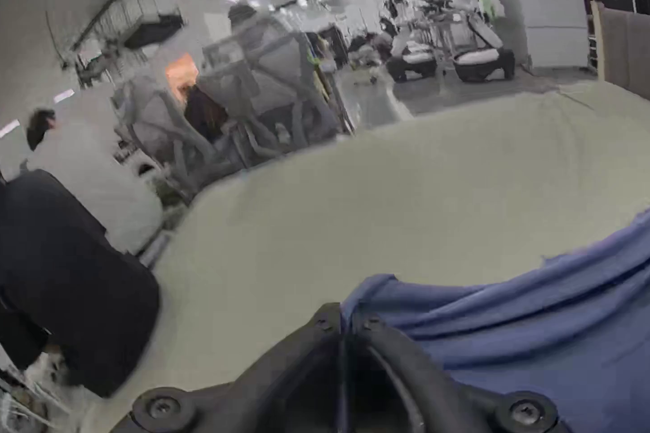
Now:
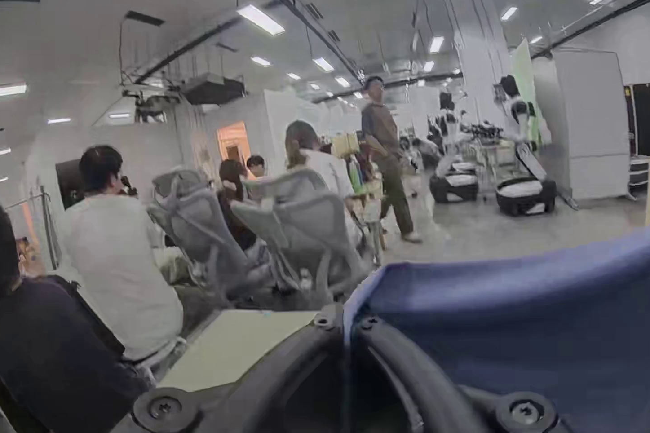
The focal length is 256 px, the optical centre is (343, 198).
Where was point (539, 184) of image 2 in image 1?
[496, 51]
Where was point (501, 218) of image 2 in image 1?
[462, 85]
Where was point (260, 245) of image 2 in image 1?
[227, 132]
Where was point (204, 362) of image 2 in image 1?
[189, 233]
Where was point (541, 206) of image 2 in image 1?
[500, 71]
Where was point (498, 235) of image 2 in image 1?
[461, 99]
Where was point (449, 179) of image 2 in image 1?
[406, 58]
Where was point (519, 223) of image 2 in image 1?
[480, 87]
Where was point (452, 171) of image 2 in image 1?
[408, 51]
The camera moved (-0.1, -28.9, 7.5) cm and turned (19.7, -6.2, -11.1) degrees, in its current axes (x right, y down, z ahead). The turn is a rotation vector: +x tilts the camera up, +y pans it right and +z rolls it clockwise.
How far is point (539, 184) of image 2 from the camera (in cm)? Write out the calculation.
Same point in image 1: (496, 51)
Lens distortion: too large to triangulate
Depth by eye ≈ 226.9 cm
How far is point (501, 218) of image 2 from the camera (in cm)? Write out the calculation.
Same point in image 1: (462, 85)
Lens distortion: too large to triangulate
Depth by eye ≈ 250.4 cm
